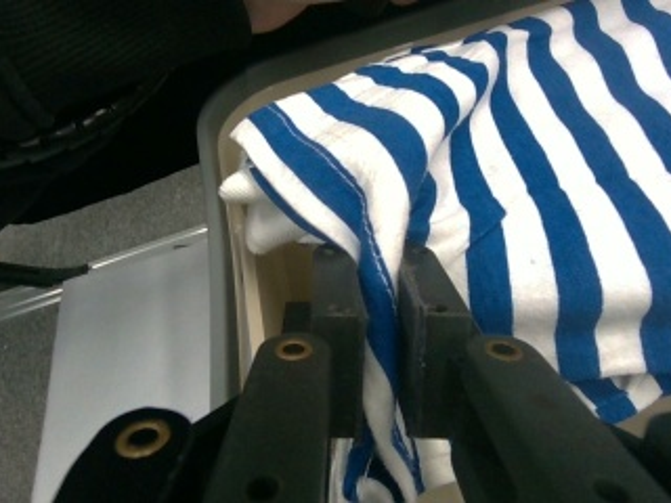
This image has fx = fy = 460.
**For this image, determine the depth of the point at x=653, y=288. In millimetres, please.**
109

**Which is nearer in depth, the point at x=378, y=59 or the point at x=319, y=187?**
point at x=319, y=187

**Guess how far the point at x=158, y=267 is from the lens. In millimetres, please.**
254

**How distant is the point at x=319, y=187 from the point at x=158, y=267, in millimetres?**
174

**Which is more close to camera, the point at x=575, y=338 or the point at x=40, y=384?**
point at x=575, y=338

